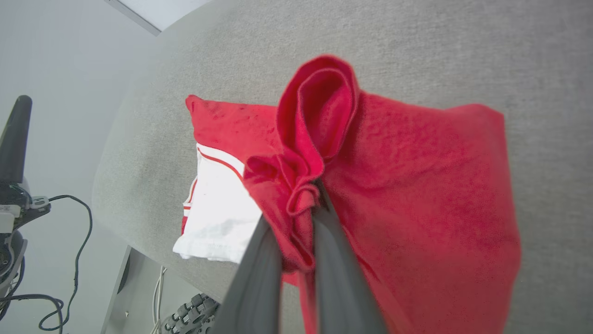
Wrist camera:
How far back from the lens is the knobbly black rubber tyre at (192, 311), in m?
0.466 m
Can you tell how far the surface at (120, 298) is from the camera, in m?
0.984 m
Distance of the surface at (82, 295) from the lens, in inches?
31.3 in
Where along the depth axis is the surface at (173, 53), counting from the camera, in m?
0.447 m
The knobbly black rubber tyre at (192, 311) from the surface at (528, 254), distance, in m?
0.554 m
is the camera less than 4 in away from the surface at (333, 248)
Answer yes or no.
yes
